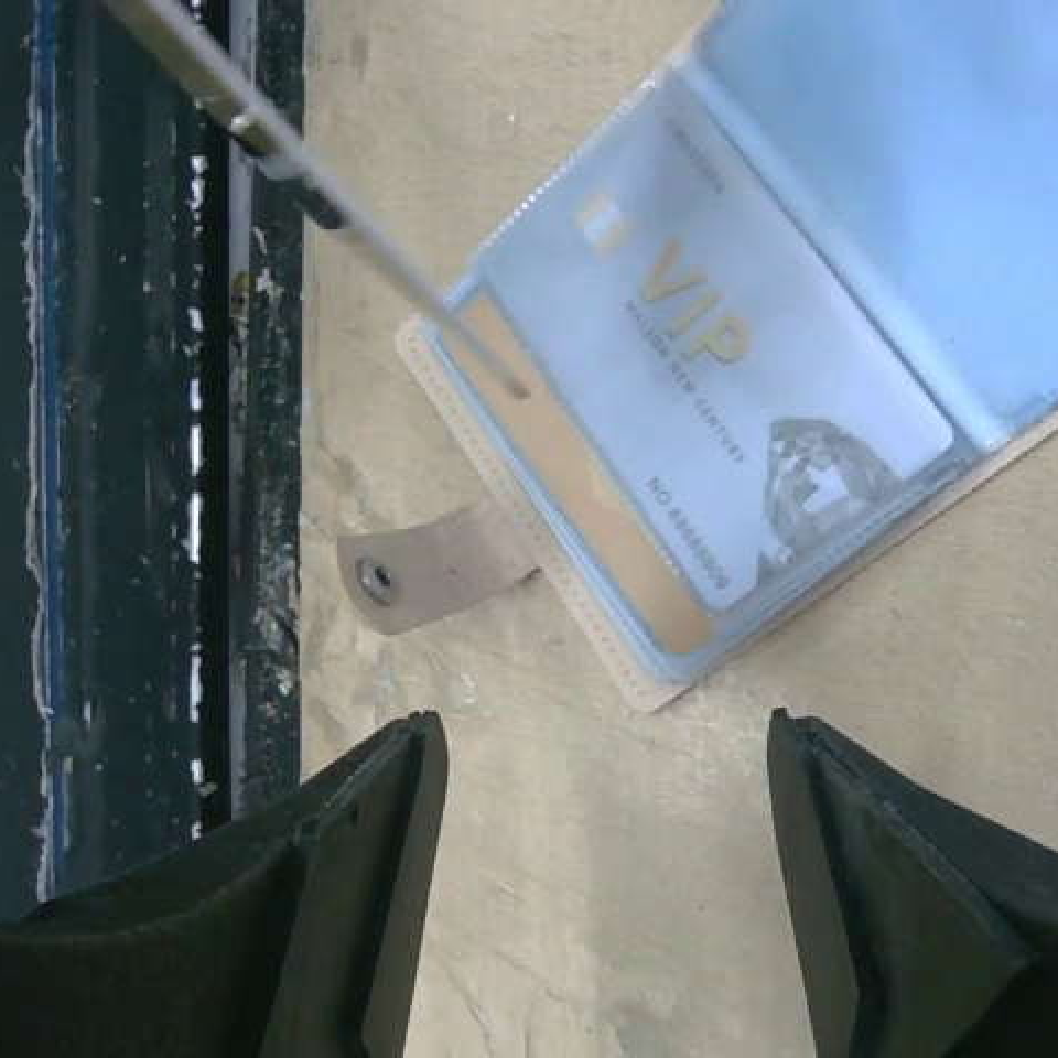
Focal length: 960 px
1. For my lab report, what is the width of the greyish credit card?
2.2 inches
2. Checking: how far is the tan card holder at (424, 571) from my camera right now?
7.9 inches
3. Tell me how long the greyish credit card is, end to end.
3.5 inches
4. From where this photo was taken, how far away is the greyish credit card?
7.0 inches
